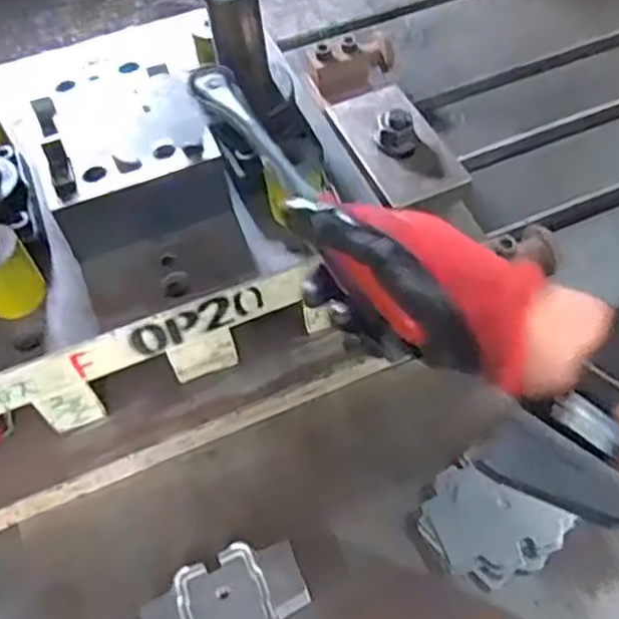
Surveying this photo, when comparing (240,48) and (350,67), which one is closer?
(240,48)

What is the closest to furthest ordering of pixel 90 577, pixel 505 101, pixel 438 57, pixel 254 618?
pixel 254 618 < pixel 90 577 < pixel 505 101 < pixel 438 57

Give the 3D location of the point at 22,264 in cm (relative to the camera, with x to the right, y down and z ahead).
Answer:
(-20.3, -3.3, 50.8)

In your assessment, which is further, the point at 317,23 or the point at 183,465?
the point at 317,23

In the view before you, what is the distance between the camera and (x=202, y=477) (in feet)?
1.875

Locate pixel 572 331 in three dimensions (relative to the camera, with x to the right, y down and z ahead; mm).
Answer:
(122, 10, 323)

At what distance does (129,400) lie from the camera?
573mm

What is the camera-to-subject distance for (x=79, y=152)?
1.711 ft

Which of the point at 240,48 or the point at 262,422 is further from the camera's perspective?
the point at 262,422

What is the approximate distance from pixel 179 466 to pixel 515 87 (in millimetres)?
547

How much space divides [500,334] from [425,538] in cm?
24.5

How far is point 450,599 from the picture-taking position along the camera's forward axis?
0.503 meters

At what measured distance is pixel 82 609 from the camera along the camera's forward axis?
0.535 meters

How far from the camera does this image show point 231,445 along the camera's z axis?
576 mm

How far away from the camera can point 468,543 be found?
51.2cm

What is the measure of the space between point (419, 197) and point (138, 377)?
0.300 m

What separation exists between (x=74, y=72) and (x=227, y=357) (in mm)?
274

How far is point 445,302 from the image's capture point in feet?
1.107

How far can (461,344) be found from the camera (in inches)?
13.50

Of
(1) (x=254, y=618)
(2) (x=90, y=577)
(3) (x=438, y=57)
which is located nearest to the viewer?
(1) (x=254, y=618)

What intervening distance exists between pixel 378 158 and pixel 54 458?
38.7cm

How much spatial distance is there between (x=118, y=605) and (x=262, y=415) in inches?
6.73

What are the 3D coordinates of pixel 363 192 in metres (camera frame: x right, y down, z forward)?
(0.044, -0.095, 0.564)
